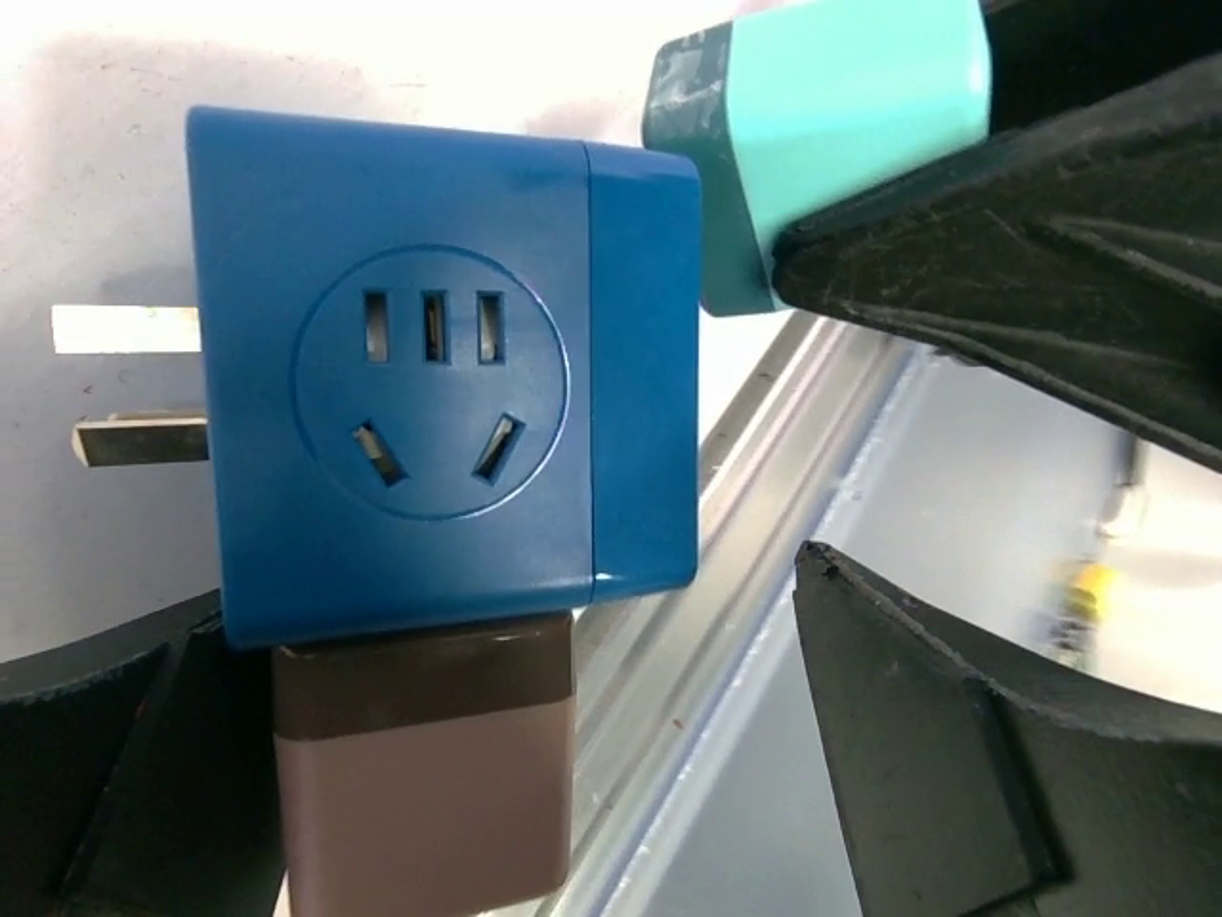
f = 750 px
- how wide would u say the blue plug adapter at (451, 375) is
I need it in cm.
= 5.7
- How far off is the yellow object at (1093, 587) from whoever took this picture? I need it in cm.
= 71.0
